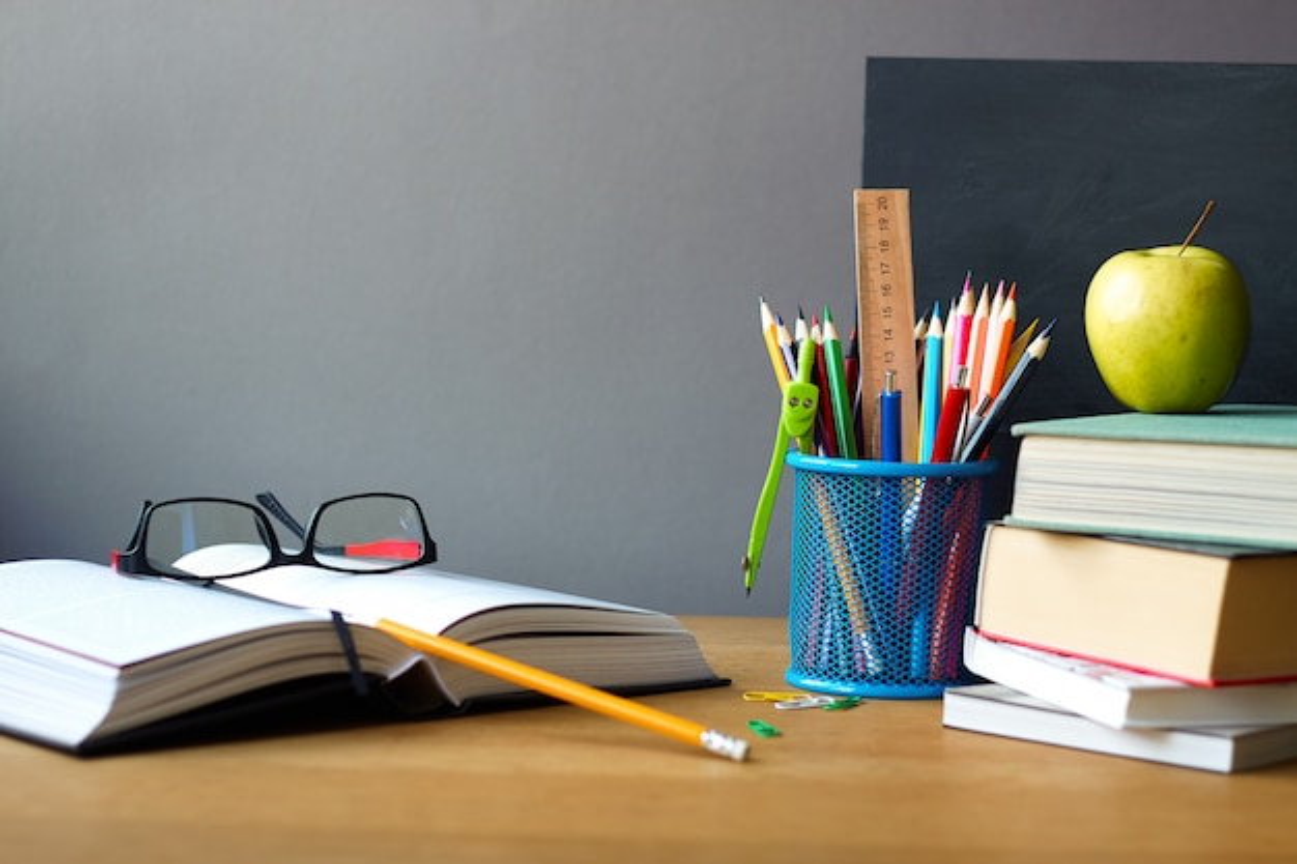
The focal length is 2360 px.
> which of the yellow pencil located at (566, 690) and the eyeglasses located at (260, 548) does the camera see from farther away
The eyeglasses
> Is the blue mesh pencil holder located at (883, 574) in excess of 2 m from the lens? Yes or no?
No
